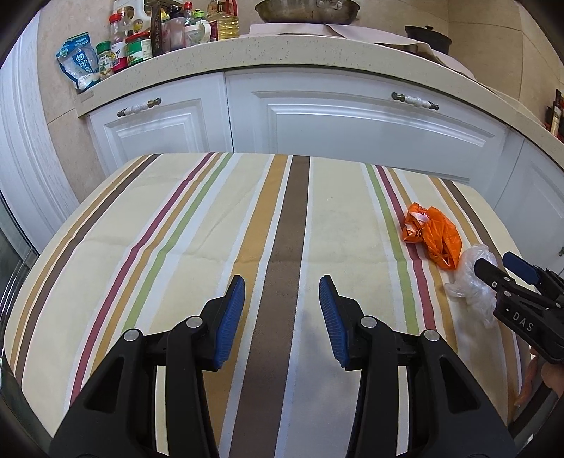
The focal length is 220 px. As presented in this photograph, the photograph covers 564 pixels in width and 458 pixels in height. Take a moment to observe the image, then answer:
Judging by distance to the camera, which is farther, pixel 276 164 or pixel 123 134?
pixel 123 134

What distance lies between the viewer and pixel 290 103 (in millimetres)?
380

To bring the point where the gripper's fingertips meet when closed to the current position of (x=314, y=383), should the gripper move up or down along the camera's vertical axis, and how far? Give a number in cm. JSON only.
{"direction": "down", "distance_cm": 7.5}

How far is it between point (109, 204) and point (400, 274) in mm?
422

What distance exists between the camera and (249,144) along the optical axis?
0.449 meters

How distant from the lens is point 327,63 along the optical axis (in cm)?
30.2

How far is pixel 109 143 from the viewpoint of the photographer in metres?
0.395

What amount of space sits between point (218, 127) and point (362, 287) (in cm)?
40.2

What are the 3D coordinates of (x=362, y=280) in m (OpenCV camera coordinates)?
(0.072, 0.048, 0.184)

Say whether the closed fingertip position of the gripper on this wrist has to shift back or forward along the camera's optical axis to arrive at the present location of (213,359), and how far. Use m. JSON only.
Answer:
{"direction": "back", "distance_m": 0.068}

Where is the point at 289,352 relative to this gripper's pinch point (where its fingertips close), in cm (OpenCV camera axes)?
(0.5, 5.6, 1.0)

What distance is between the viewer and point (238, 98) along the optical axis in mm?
372

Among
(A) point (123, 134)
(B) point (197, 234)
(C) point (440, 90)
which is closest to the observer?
(B) point (197, 234)

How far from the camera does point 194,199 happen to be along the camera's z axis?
10.87 inches

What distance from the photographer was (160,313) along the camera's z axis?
0.521 feet

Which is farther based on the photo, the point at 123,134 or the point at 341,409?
the point at 123,134

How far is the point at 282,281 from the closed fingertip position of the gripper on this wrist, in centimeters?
5.7

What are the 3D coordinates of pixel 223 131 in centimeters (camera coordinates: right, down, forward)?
(-12.5, -20.1, 41.4)

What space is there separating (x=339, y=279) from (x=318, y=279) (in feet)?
0.065

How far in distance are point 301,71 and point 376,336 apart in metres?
0.420

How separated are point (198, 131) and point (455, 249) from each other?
481mm

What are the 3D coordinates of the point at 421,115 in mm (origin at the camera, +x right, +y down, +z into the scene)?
(312, -252, 369)

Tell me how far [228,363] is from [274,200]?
0.194m

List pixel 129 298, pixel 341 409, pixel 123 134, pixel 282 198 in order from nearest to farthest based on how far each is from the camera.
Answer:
1. pixel 341 409
2. pixel 129 298
3. pixel 282 198
4. pixel 123 134

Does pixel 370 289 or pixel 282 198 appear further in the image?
pixel 282 198

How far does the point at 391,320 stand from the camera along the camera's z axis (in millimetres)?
153

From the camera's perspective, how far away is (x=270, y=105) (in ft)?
1.263
